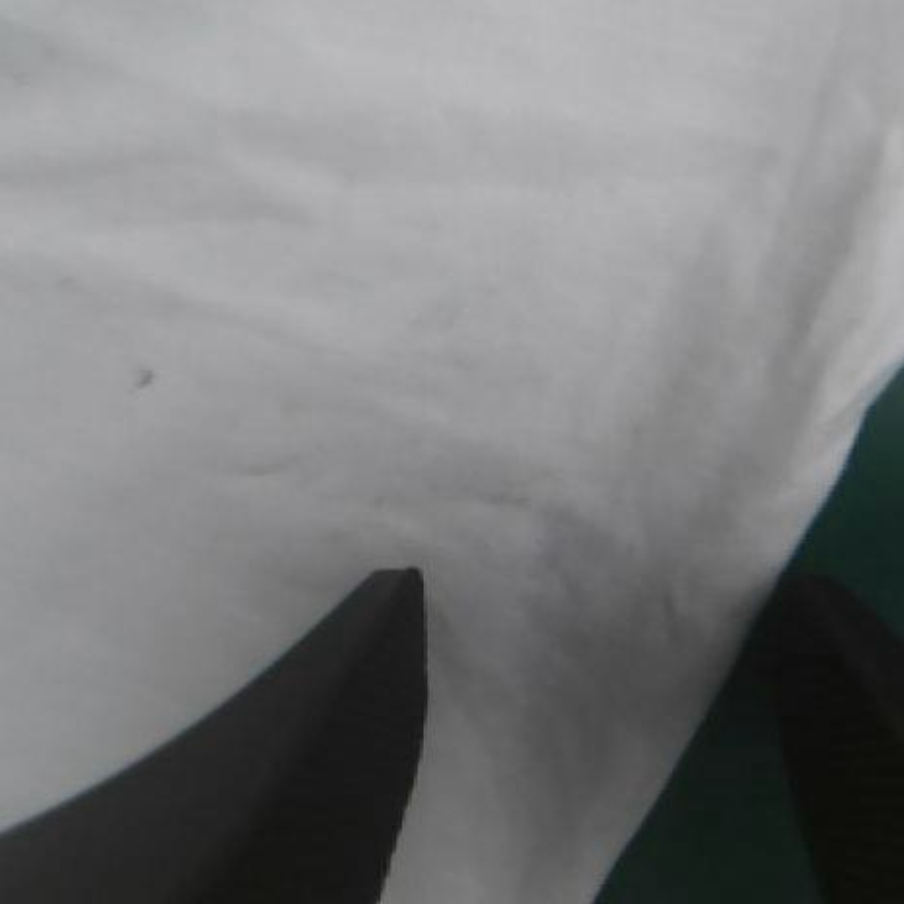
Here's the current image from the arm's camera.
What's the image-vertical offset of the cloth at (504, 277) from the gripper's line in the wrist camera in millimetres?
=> Move 41 mm up.
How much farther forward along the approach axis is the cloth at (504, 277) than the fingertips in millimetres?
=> The cloth at (504, 277): 26 mm.
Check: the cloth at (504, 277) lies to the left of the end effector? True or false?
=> true
